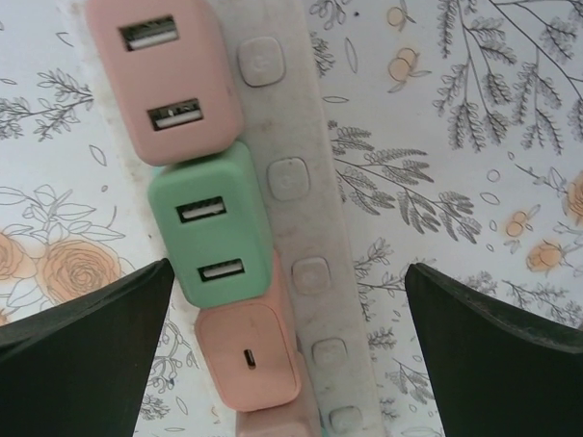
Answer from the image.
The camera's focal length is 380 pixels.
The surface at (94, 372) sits 9.3 cm from the camera.
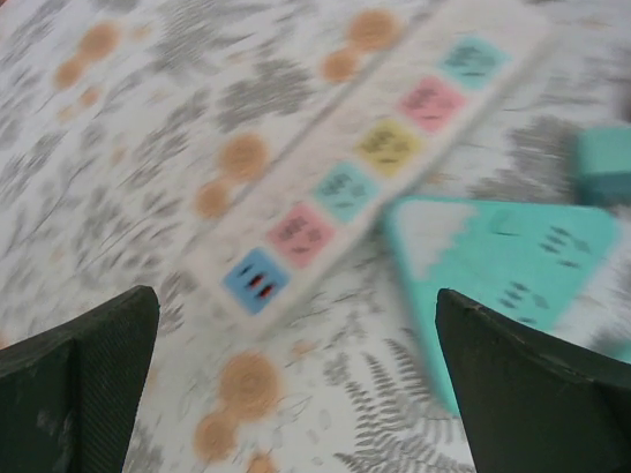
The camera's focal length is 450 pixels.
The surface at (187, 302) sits 33.5 cm from the camera.
